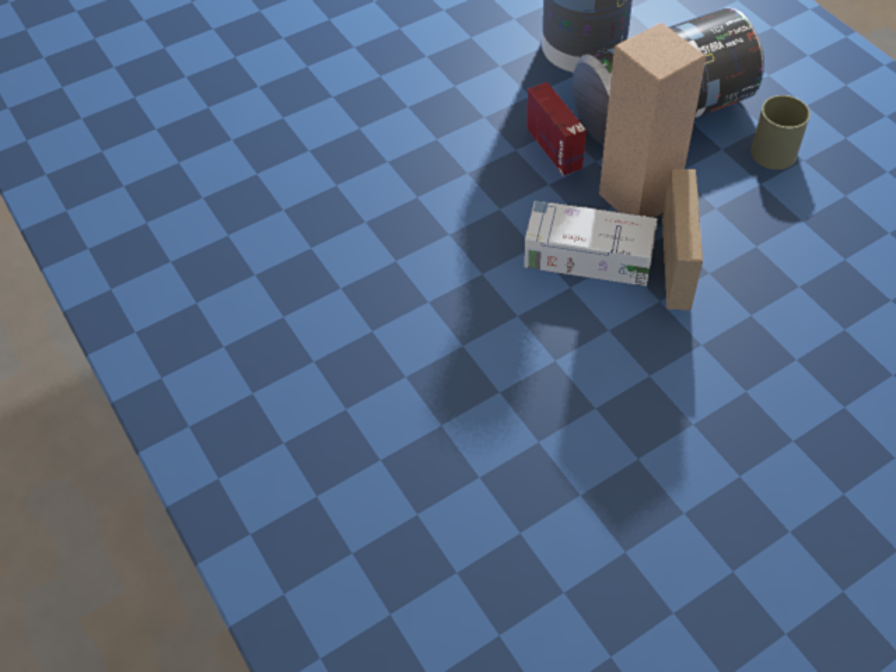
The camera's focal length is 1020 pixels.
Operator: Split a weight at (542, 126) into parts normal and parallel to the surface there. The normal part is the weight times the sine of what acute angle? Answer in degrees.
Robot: approx. 0°
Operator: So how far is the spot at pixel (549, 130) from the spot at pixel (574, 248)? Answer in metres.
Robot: approx. 0.108 metres
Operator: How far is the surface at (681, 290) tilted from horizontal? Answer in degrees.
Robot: approx. 90°
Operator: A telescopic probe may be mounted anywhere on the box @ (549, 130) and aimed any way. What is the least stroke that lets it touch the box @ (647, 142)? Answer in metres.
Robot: approx. 0.026 metres
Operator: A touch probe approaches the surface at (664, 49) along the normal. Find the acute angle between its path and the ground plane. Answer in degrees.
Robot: approx. 90°
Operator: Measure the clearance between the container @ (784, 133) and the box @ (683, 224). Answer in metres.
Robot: approx. 0.078 metres
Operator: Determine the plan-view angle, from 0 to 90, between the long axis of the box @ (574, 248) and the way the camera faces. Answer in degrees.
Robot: approx. 73°
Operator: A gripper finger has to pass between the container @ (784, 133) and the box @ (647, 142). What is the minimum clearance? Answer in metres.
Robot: approx. 0.072 metres
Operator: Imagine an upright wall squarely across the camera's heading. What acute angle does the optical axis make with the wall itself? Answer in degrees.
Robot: approx. 36°
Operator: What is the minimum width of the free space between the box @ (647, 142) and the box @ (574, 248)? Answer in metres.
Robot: approx. 0.014 metres
